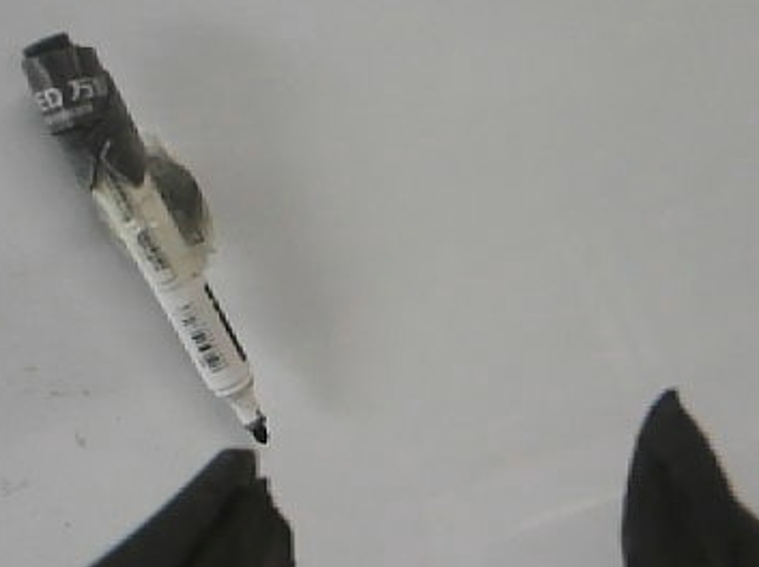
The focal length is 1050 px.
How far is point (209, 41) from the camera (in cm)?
31.1
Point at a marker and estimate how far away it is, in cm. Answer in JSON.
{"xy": [149, 200], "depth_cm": 29.6}
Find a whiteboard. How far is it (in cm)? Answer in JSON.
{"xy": [585, 114], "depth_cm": 34.5}
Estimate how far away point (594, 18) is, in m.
0.336
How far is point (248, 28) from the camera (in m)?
0.313
